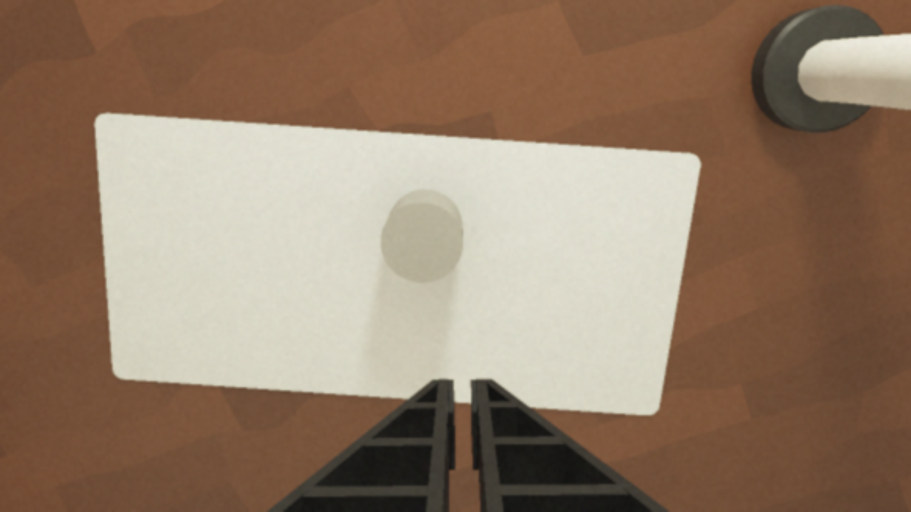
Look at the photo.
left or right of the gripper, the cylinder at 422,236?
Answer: Going by the photo, left.
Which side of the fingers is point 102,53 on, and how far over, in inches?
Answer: 10.8 in left, roughly.
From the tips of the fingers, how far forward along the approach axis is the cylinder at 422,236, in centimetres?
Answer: Roughly 28.5 cm ahead of the tips.
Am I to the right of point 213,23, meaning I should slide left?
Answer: yes
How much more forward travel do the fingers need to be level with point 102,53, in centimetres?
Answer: 33.8 cm more.
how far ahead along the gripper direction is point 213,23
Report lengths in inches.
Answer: Around 13.3 in to go.
